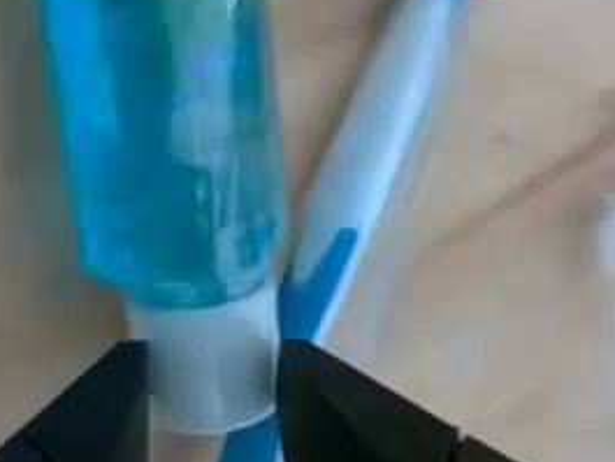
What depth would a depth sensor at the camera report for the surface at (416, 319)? approx. 16.8 centimetres
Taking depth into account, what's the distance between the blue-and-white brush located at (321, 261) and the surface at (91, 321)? approx. 4.6 centimetres
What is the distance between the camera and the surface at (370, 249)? approx. 15.6 centimetres
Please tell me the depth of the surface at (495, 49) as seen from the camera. approx. 17.1 centimetres
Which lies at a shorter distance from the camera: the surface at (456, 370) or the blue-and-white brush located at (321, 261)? the blue-and-white brush located at (321, 261)
